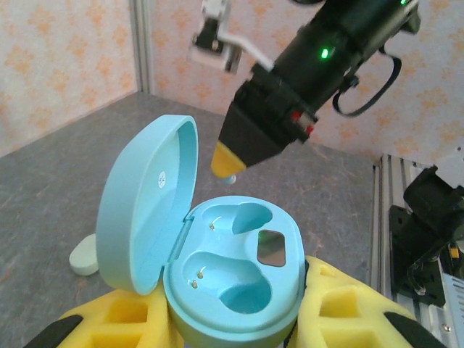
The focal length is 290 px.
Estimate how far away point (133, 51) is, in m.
0.833
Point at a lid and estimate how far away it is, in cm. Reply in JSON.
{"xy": [147, 196], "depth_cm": 8.3}
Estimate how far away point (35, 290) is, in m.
0.363
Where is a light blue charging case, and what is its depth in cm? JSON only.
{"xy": [230, 300], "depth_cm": 7.9}
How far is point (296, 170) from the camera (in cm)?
62.8
